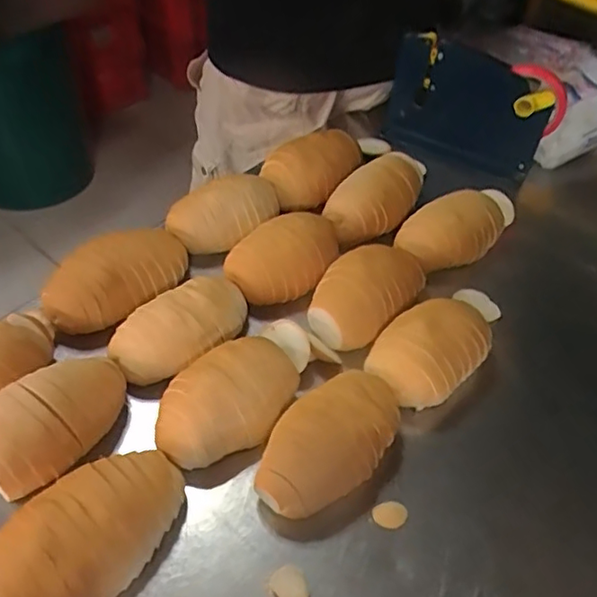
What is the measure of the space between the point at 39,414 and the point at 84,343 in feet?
0.433

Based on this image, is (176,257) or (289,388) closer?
(289,388)

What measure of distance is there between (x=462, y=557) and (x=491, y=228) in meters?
0.364

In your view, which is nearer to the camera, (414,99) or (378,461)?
(378,461)

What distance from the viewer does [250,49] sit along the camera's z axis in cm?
91.7

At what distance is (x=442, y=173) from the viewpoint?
0.834 m

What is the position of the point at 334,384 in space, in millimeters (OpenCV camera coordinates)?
(32, 77, 539)

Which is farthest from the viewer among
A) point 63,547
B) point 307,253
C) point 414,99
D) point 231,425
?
point 414,99

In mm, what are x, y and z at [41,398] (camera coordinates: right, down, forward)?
(-213, 83, 496)

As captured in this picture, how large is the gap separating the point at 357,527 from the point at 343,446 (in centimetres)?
7.1

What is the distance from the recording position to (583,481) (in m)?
0.519

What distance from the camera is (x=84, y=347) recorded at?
60.6 cm

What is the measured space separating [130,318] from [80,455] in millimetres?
136

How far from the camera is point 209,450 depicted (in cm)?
51.0

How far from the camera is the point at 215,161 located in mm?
1022

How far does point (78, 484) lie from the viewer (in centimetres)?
46.1

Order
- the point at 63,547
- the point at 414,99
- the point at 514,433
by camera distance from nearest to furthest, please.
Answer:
the point at 63,547 < the point at 514,433 < the point at 414,99

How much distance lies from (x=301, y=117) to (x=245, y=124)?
0.361 feet

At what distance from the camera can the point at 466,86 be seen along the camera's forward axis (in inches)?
30.37

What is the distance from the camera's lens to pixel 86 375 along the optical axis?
20.96 inches

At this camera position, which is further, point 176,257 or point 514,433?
point 176,257

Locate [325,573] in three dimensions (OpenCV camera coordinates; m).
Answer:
(0.022, 0.219, 0.476)

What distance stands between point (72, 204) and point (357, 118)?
1108 mm
